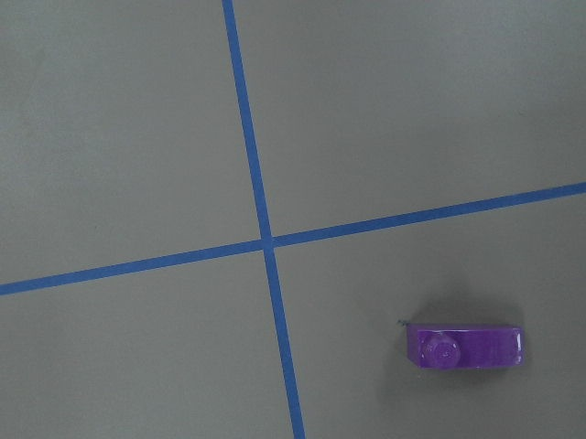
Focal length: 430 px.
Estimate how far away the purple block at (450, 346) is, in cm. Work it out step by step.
Real span: about 9.3 cm
Endpoints: (407, 346), (523, 346)
Span in the image = 523 - 407 = 116 px
Distance from the camera = focal length * real span / span in the image = 430 * 9.3 / 116 = 34.5 cm
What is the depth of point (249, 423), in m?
0.378
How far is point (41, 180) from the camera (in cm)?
40.6
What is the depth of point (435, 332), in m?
0.344
